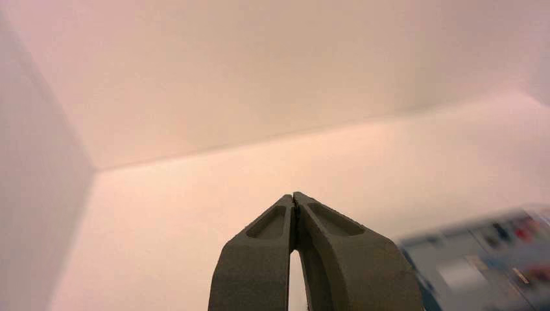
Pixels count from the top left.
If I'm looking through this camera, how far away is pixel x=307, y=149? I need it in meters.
Approx. 0.605 metres
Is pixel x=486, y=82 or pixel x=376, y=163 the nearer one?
Pixel x=376, y=163
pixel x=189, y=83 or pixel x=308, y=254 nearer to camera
Pixel x=308, y=254
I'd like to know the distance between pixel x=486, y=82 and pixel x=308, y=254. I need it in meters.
Approx. 0.767 metres
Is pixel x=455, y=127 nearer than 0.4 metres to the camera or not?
No
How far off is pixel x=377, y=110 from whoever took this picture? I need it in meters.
Approx. 0.659 metres
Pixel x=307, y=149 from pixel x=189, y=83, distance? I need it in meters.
Approx. 0.274 metres
